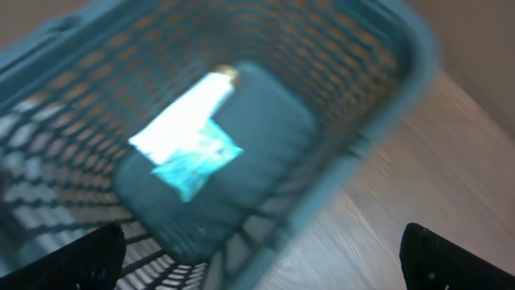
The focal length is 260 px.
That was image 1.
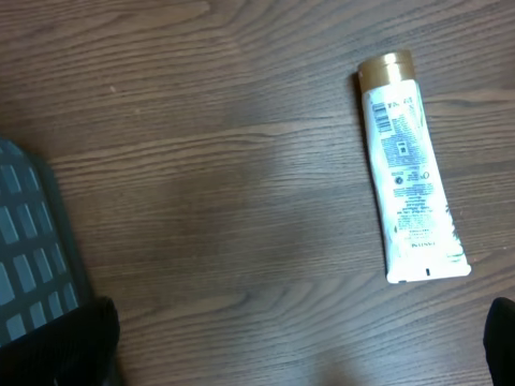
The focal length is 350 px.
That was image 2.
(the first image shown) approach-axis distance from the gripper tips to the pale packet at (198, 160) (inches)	13
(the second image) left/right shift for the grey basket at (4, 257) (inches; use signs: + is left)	+7
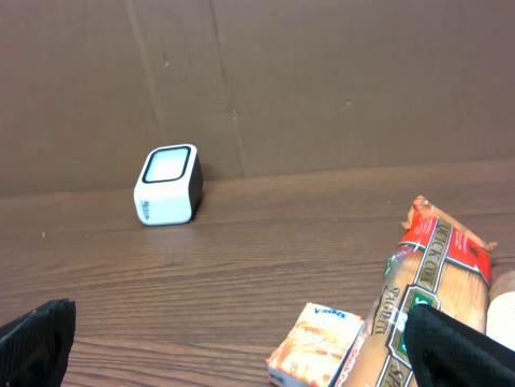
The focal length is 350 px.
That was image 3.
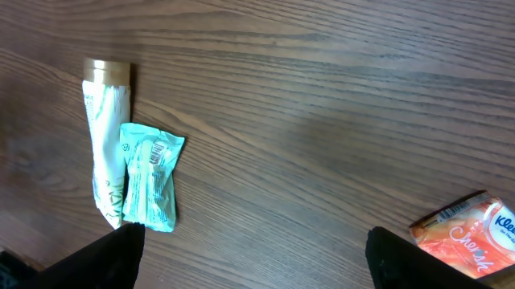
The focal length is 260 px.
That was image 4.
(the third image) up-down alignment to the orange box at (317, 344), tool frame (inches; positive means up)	-6
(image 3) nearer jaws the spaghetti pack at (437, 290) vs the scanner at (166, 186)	spaghetti pack
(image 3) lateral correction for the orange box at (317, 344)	right
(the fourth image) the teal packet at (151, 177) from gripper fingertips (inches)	9
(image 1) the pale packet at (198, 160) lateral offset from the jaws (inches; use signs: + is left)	+4
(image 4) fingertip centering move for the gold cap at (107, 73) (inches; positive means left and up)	[+6, +1]
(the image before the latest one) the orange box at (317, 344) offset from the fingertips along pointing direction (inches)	5
